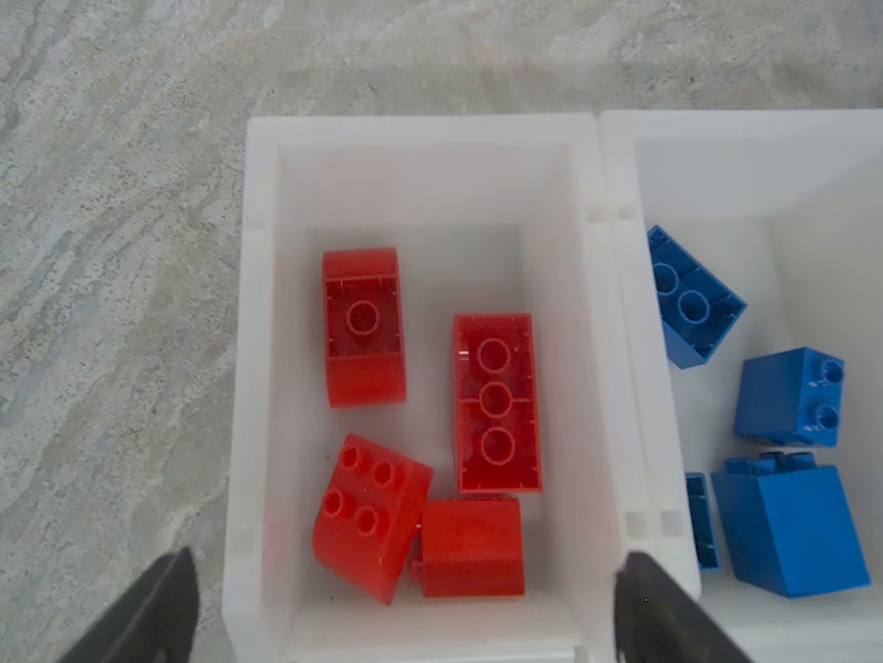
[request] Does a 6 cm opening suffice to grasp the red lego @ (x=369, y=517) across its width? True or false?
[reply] True
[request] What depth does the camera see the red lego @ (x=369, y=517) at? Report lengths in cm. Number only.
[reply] 21
